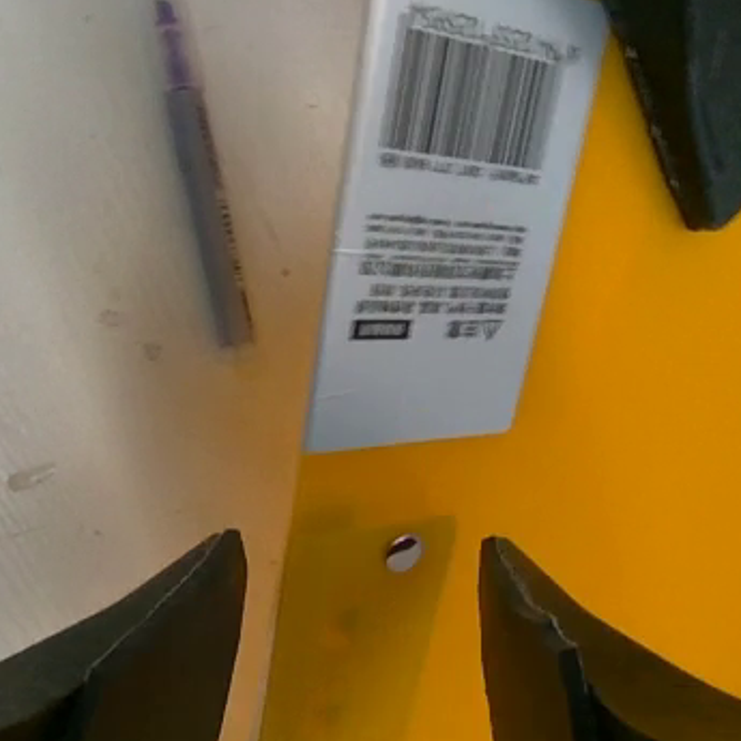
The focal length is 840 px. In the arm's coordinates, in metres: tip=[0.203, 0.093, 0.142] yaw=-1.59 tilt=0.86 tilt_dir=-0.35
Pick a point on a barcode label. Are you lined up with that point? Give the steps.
Barcode label: pixel (465, 102)
Spot straight below the gripper: (354, 549)
Offset right in the image ≈ 0.007 m
Offset up in the image ≈ 0.071 m
Image right, in the arm's axes = (cos(yaw), sin(yaw)) = (cos(-1.59), sin(-1.59)) = (-0.019, -1.000)
Image up, in the arm's axes = (-sin(yaw), cos(yaw)) = (1.000, -0.019)
Move = offset right · image right + offset up · image up = 0.007 · (-0.019, -1.000) + 0.071 · (1.000, -0.019) = (0.071, -0.008) m
Goal = tip + move = (0.203, 0.093) + (0.071, -0.008) = (0.274, 0.085) m
Length of the move = √(0.071² + (-0.008)²) = 0.071 m
Lined up (within 0.02 m)? 0.071 ≥ 0.02, so no
